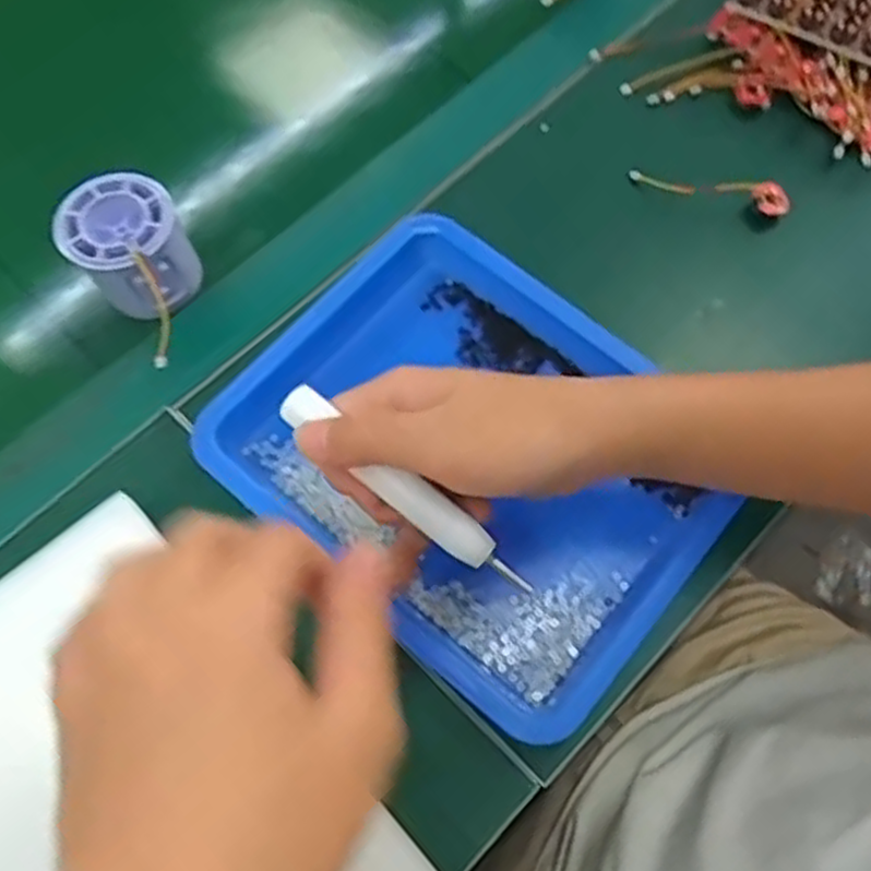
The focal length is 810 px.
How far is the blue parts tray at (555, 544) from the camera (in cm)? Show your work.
Edge pixels: (297, 318), (649, 632)
Physical size ≈ 22.4 cm
Size in the image = √((649 − 297)² + (632 − 318)²) = 472 px
Depth = focal length × physical size ÷ size in the image = 810 × 22.4 ÷ 472 = 38.4 cm
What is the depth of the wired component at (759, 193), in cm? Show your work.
Edge pixels: (632, 182), (788, 195)
Physical size ≈ 8.6 cm
Size in the image = √((788 − 632)² + (195 − 182)²) = 157 px
Depth = focal length × physical size ÷ size in the image = 810 × 8.6 ÷ 157 = 44.4 cm
